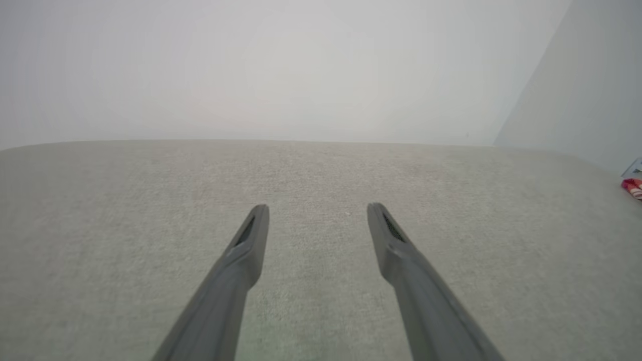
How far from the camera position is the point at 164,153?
0.968 ft

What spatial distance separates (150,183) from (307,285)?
7.35 inches

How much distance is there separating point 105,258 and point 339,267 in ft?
0.544

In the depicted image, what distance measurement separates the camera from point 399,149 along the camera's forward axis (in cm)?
37.2

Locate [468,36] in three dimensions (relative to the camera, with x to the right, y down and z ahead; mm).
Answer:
(308, -275, 507)

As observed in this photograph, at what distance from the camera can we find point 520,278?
7.51 inches

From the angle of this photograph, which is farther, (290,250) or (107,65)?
(107,65)

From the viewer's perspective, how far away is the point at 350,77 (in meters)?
0.502

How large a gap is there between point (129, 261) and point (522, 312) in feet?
0.917

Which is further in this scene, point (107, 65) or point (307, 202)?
point (107, 65)

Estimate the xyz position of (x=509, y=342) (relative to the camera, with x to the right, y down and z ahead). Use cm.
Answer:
(12.2, 11.2, 15.1)

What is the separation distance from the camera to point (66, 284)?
15.0 cm

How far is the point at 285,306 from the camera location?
154mm

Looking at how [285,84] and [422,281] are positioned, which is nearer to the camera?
[422,281]

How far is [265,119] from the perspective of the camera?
0.513m

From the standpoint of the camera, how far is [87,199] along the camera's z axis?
0.706 feet

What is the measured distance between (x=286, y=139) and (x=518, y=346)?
1.580 feet
